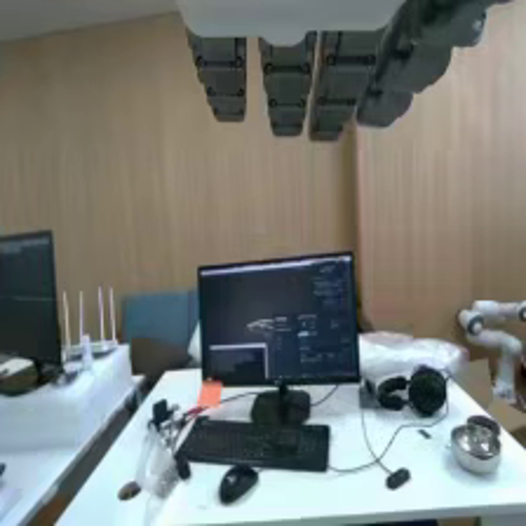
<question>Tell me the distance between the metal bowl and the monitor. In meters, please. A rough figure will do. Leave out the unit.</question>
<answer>0.60</answer>
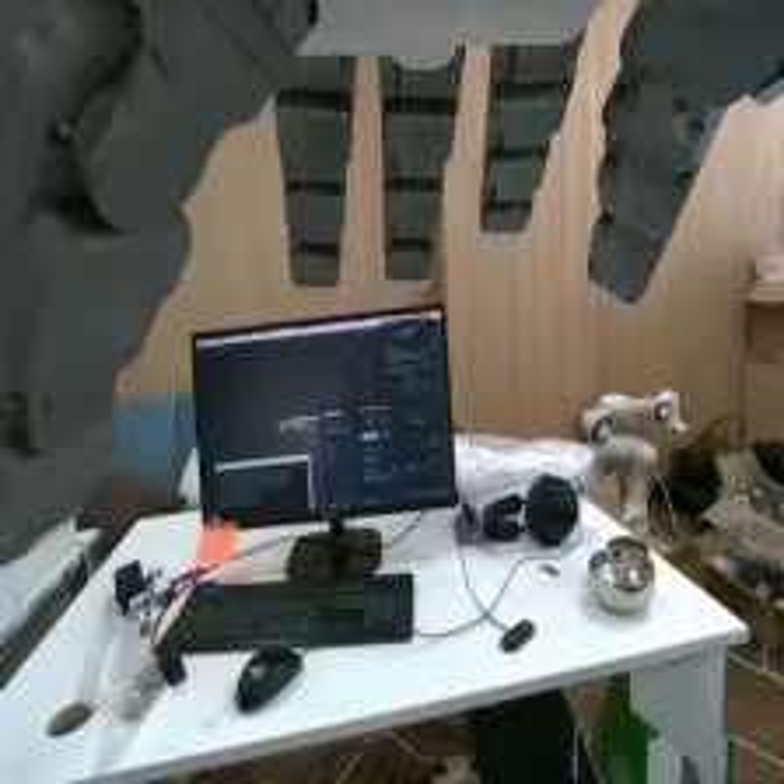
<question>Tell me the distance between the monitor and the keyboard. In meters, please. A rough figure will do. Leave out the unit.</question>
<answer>0.30</answer>
